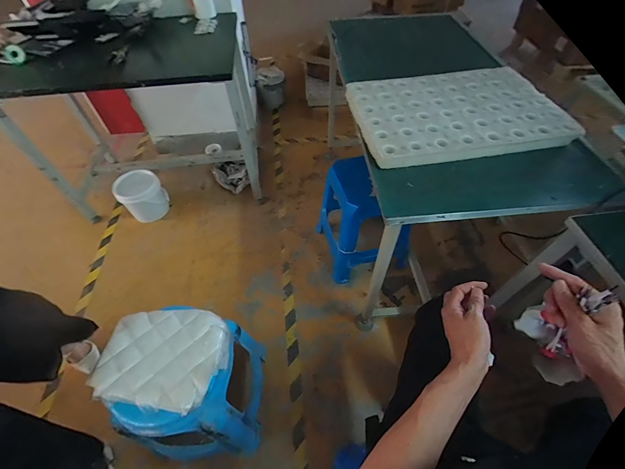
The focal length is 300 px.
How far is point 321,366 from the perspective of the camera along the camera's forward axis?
3.828ft

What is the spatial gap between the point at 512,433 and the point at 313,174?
144.3 cm

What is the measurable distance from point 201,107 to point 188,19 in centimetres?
46.6

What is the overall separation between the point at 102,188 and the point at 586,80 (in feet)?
7.857

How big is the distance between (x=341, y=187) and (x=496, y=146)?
20.12 inches

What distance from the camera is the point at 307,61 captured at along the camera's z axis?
2072 millimetres

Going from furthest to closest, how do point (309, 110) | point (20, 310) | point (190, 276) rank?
point (309, 110)
point (190, 276)
point (20, 310)

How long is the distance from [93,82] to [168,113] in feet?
2.377

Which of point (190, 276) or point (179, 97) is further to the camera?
point (179, 97)

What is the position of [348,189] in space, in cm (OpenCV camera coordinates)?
(13.2, -16.7, 112.3)

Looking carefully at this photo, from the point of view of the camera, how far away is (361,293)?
55.26 inches

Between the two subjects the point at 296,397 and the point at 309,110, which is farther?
the point at 309,110

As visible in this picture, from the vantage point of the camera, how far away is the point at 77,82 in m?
1.055

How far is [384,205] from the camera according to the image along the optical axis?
2.330 feet

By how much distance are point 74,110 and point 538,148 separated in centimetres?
206.3

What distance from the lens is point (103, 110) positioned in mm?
1673

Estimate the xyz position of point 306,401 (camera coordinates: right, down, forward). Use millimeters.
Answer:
(-20, 606, 1097)

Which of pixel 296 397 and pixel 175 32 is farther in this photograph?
pixel 175 32

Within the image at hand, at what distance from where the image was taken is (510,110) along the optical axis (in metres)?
0.889

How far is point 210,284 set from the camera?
136.3 cm

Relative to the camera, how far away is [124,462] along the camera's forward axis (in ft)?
3.215

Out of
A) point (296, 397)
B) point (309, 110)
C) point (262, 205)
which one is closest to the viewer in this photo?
point (296, 397)

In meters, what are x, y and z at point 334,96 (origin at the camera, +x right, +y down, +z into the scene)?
(0.124, -0.785, 1.725)
